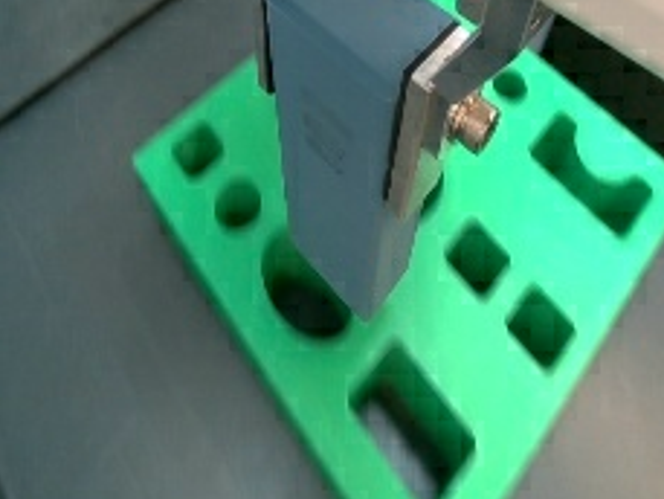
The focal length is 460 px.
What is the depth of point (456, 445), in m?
0.223
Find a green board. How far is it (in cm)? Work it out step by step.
Location: (427, 416)
Edge pixels: (262, 377), (633, 137)
Size in the image = sqrt((633 - 262)^2 + (377 - 137)^2) = 442 px
Actual size ≈ 24.1 cm
Depth = focal length * actual size / size in the image = 460 * 24.1 / 442 = 25.1 cm
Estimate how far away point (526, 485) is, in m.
0.241
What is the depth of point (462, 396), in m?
0.213
